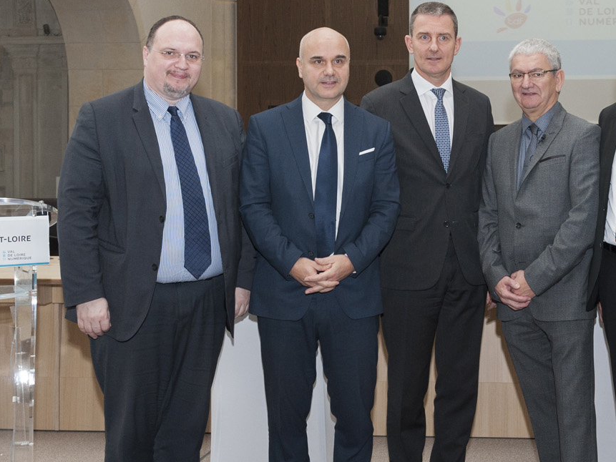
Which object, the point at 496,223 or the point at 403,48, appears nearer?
the point at 496,223

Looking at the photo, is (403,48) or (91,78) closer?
(91,78)

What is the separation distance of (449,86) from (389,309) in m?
0.82

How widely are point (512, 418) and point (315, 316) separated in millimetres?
1961

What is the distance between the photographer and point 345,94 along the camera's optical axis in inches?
448

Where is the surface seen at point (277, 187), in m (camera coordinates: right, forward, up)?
(-0.10, 2.97, 0.14)

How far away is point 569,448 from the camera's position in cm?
304

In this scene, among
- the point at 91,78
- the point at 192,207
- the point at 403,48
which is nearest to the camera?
the point at 192,207

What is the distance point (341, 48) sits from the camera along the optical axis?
115 inches

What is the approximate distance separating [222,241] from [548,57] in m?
1.22

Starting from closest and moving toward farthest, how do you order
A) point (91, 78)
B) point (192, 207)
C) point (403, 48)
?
point (192, 207)
point (91, 78)
point (403, 48)

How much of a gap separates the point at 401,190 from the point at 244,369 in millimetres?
846

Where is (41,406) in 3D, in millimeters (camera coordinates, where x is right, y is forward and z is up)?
(-1379, 4634, -910)

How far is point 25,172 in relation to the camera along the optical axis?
12687mm

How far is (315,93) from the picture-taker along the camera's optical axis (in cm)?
296

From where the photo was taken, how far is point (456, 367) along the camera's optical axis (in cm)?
325

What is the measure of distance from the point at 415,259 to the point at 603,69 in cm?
716

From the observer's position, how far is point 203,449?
4.36 meters

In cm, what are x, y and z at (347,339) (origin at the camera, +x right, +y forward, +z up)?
(13, 298, -36)

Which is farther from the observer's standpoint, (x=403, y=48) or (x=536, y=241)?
(x=403, y=48)

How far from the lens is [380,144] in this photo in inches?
120

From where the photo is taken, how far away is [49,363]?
460 centimetres

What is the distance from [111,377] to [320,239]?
31.7 inches
